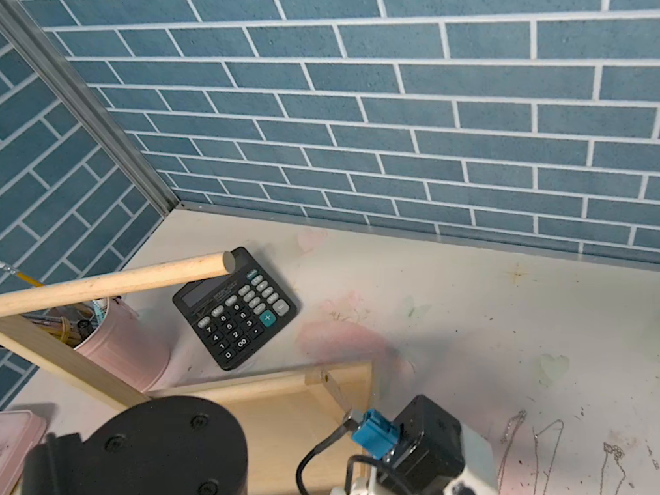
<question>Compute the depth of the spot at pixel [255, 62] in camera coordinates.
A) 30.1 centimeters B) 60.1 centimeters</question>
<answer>B)</answer>
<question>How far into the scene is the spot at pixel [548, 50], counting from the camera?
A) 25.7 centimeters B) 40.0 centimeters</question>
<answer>B)</answer>
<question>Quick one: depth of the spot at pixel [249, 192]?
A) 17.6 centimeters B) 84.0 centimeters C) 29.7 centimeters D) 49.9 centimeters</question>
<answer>B)</answer>
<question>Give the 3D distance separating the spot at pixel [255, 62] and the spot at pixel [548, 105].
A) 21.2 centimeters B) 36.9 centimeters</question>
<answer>B)</answer>
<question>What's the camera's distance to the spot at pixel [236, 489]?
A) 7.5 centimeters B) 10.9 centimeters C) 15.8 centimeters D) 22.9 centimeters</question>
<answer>C)</answer>
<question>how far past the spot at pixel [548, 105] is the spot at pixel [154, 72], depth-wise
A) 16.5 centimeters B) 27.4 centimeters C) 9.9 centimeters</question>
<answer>B)</answer>
